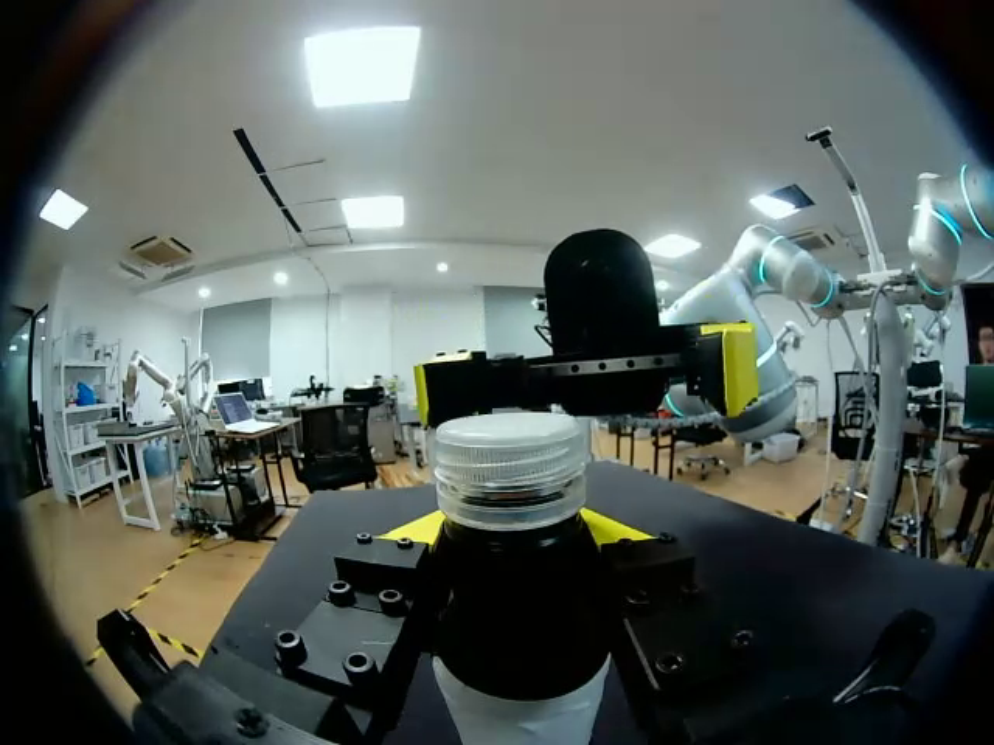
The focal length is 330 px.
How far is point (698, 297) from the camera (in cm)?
30.5
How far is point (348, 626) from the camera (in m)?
0.050
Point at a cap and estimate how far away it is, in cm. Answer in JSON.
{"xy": [508, 469], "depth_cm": 8.1}
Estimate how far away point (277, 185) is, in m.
1.596
